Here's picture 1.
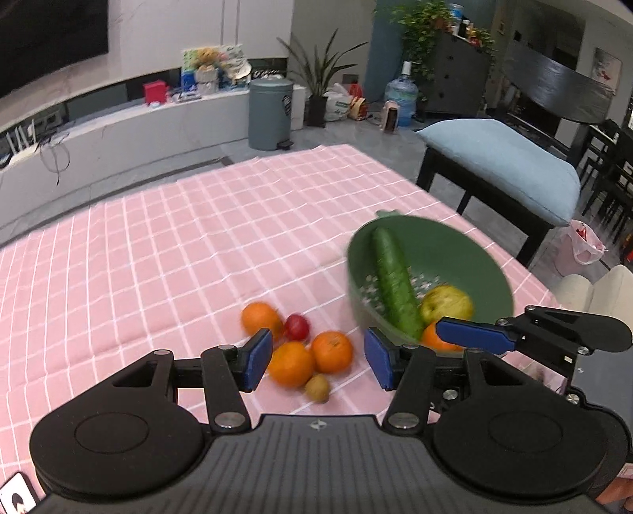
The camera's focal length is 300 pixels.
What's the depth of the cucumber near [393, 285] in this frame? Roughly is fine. That's 31 centimetres.
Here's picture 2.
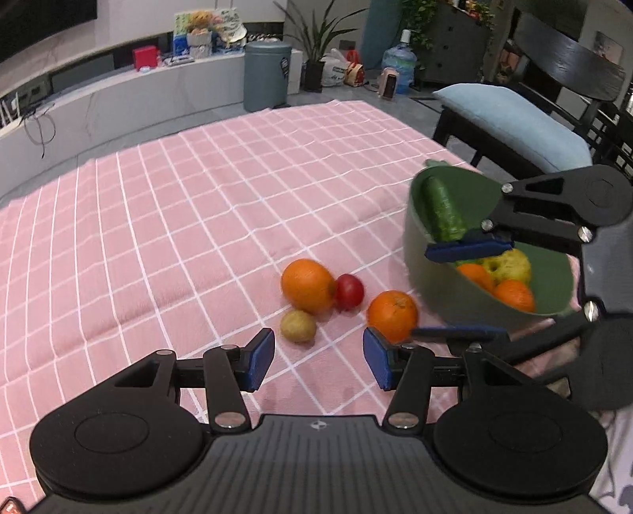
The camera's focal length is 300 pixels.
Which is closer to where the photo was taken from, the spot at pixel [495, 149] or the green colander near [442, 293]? The closer one is the green colander near [442, 293].
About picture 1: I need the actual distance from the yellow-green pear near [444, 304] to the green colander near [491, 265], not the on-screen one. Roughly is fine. Somewhere around 9 centimetres.
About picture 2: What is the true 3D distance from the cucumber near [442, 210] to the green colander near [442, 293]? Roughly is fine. Straight line: 9 centimetres.
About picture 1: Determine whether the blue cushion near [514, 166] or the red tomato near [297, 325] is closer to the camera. That would be the red tomato.
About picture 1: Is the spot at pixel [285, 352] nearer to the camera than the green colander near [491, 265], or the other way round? Closer: the spot at pixel [285, 352]
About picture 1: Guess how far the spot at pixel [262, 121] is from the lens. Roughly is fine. Around 148 centimetres.
